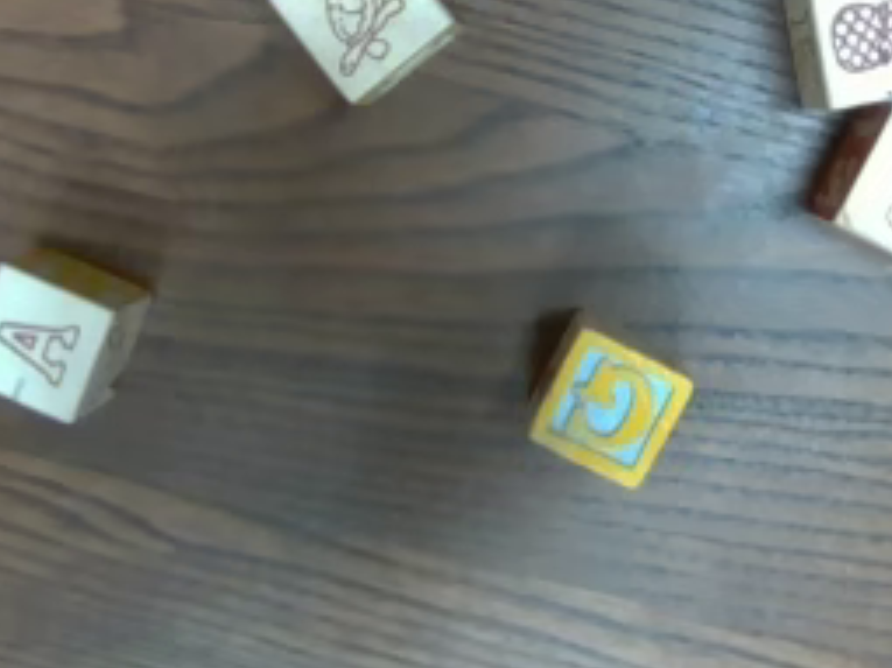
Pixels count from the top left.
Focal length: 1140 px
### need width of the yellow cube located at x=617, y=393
3.2 centimeters.

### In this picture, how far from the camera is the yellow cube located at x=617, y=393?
26.5 centimeters.

